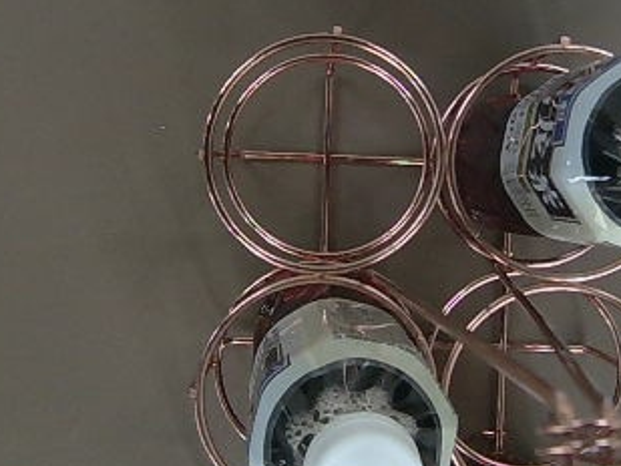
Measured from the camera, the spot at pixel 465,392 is 0.455 m away.
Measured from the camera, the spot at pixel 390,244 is 0.439 m away.
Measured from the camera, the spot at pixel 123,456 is 0.461 m away.
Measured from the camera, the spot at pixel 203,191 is 0.452 m away.
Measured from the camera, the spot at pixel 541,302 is 0.452 m away.
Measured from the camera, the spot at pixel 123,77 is 0.450 m away.
